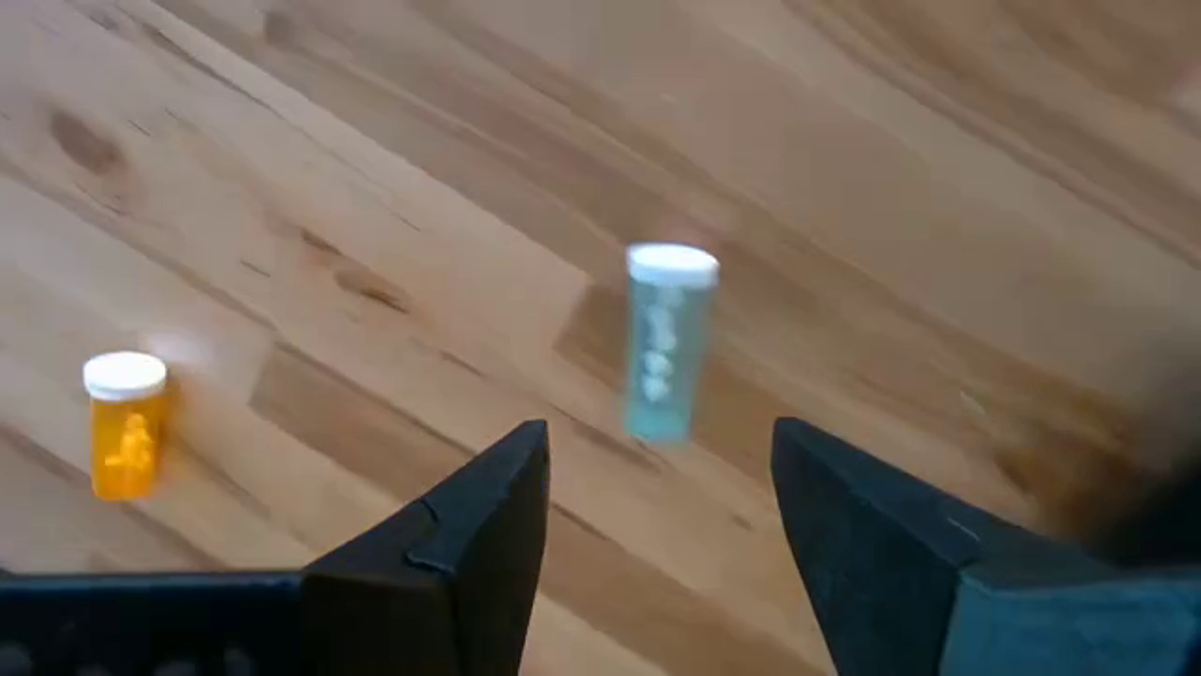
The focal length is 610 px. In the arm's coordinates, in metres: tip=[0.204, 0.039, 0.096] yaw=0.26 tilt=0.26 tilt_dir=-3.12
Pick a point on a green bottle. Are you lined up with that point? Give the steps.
Green bottle: pixel (661, 348)
Going straight down, the gripper lands at: (723, 302)
Gap right in the image ≈ -0.020 m
Gap up in the image ≈ -0.016 m
Image right, in the arm's axes = (cos(yaw), sin(yaw)) = (cos(0.26), sin(0.26)) = (0.966, 0.257)
Image up, in the arm's axes = (-sin(yaw), cos(yaw)) = (-0.257, 0.966)
Move = gap right · image right + gap up · image up = -0.020 · (0.966, 0.257) + (-0.016) · (-0.257, 0.966) = (-0.015, -0.021) m
New position = tip + move = (0.204, 0.039) + (-0.015, -0.021) = (0.189, 0.018) m
Length of the move = √((-0.015)² + (-0.021)²) = 0.026 m
Lined up (within 0.02 m)? 0.026 ≥ 0.02, so no
